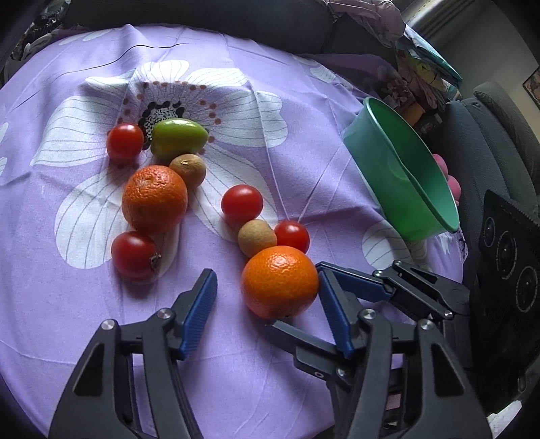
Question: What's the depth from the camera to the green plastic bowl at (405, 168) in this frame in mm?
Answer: Around 144 millimetres.

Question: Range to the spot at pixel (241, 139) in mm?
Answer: Around 167 millimetres.

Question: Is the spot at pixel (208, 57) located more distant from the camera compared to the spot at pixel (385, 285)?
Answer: Yes.

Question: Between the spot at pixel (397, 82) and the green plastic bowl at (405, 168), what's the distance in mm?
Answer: Around 550 millimetres.

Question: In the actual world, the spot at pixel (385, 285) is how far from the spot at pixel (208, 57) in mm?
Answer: Around 331 millimetres.

